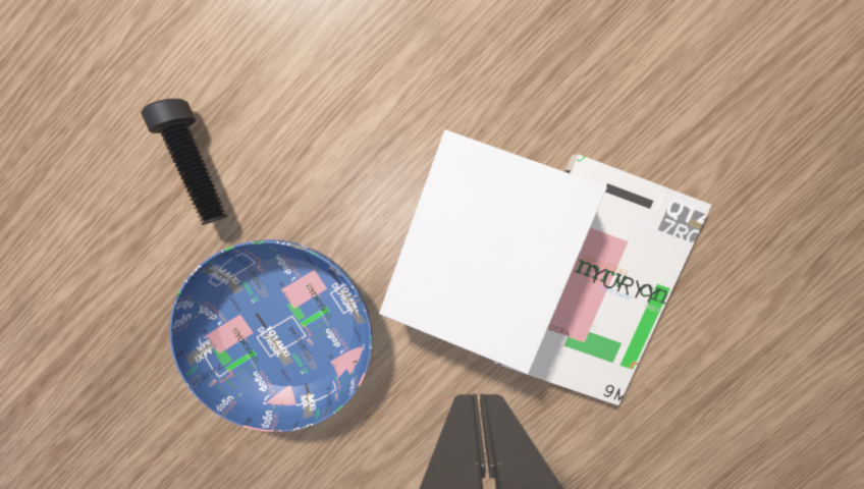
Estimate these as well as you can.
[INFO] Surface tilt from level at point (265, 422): 83°
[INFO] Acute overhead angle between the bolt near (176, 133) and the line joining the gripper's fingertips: 71°
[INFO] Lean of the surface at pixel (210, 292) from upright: 45°
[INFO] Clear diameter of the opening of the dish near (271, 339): 113 millimeters
